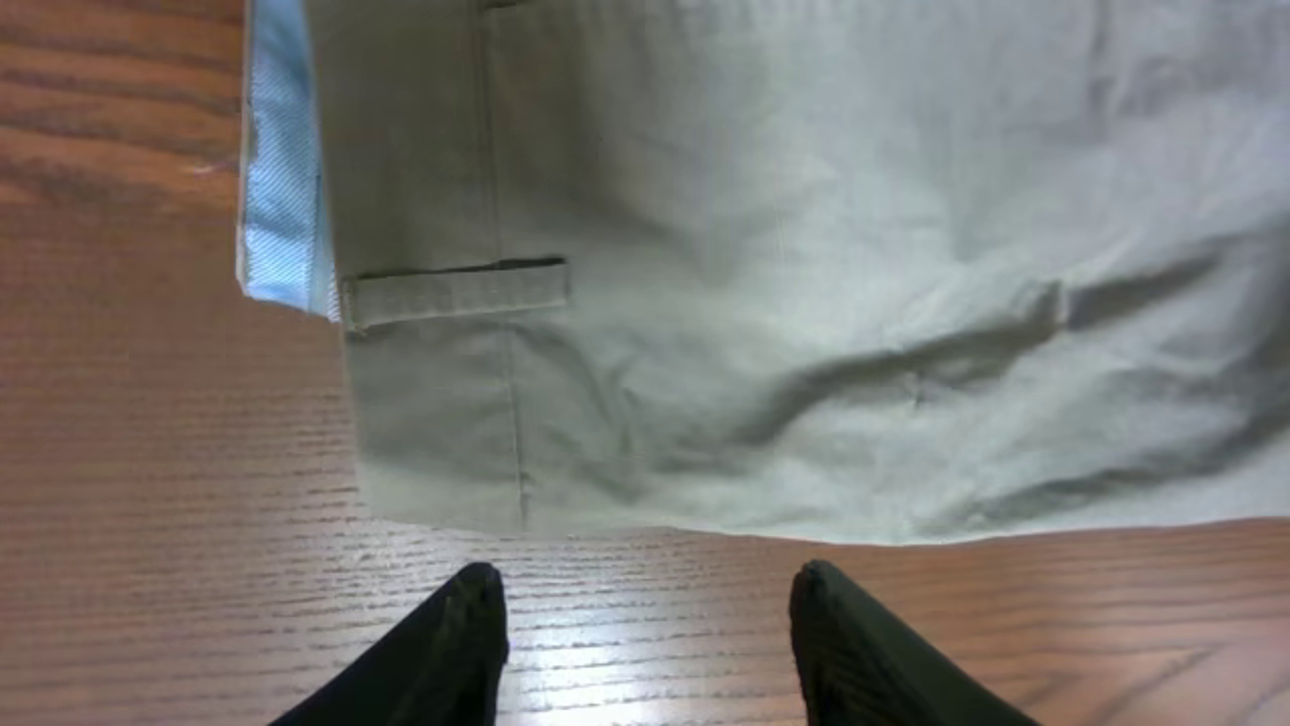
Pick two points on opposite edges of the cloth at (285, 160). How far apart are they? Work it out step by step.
True size ≈ 1.8 cm
Edges: (243, 166), (317, 157)
Apparent size = sqrt((317 - 243)^2 + (166 - 157)^2) = 75 px
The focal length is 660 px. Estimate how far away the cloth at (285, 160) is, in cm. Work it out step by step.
Distance = focal length * true size / apparent size = 660 * 1.8 / 75 = 15.8 cm
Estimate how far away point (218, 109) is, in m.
0.17
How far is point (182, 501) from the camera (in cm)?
17.6
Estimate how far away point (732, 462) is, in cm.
21.6
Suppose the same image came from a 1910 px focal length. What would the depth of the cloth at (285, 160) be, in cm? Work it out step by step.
Distance = focal length * true size / apparent size = 1910 * 1.8 / 75 = 45.8 cm
